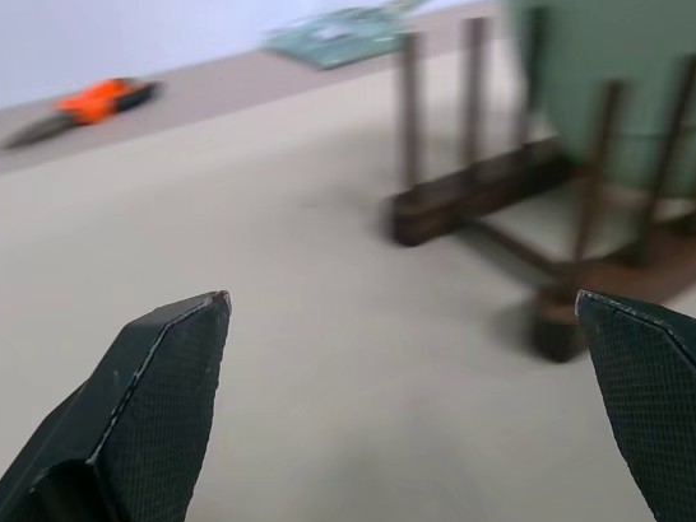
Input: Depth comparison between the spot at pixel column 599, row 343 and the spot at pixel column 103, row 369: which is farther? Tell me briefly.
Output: Looks like the spot at pixel column 599, row 343.
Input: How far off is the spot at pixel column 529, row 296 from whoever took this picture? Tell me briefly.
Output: 8.3 in from the camera.
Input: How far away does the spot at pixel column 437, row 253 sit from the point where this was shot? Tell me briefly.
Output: The depth is 9.5 in.
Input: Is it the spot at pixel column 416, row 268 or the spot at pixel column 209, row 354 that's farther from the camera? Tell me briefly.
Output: The spot at pixel column 416, row 268 is more distant.
